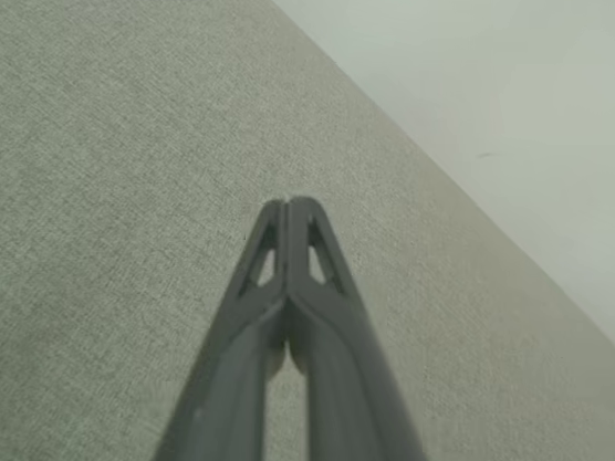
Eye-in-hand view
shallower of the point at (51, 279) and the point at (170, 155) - the point at (51, 279)
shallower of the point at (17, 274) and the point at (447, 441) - the point at (17, 274)
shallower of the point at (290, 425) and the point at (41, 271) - the point at (41, 271)
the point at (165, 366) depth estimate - 19 centimeters
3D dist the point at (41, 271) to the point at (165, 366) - 5 centimeters
